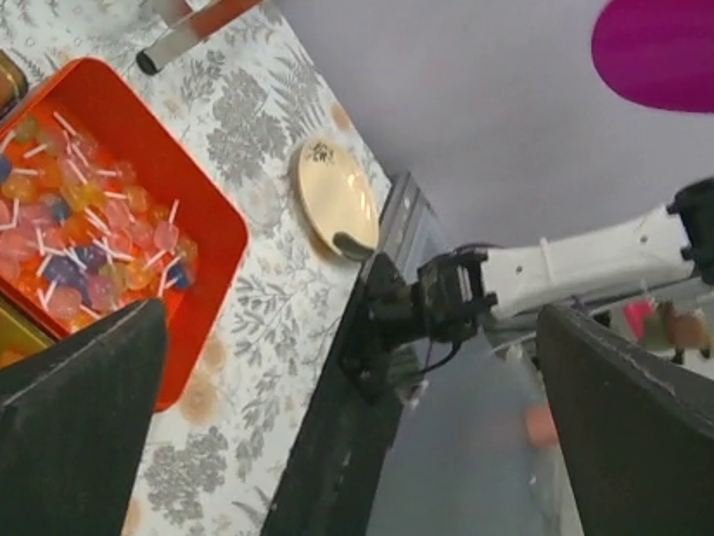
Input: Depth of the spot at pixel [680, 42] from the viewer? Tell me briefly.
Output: Close to 10.6 inches.
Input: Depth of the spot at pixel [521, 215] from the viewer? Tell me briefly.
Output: About 38.9 inches from the camera.
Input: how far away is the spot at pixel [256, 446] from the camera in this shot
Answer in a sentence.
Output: I'd estimate 22.0 inches.
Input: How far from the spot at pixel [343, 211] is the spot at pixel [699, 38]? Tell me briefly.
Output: 21.4 inches or so.
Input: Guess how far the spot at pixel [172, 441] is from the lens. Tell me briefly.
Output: About 19.2 inches from the camera.
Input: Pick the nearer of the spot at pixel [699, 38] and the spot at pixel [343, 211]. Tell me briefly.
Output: The spot at pixel [699, 38].
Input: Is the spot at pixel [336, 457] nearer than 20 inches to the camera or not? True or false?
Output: false
